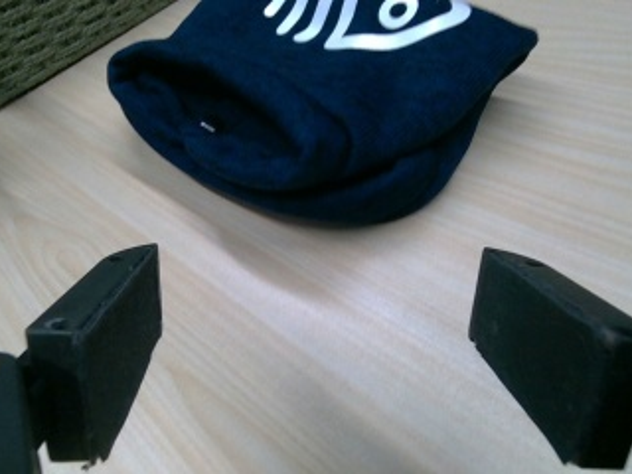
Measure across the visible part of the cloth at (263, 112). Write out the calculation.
Real size ≈ 18.7 cm
Edge pixels: (123, 112), (482, 112)
Size in the image = 482 - 123 = 359 px
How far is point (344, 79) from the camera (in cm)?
19.5
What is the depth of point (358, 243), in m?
0.197
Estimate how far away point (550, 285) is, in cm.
7.7
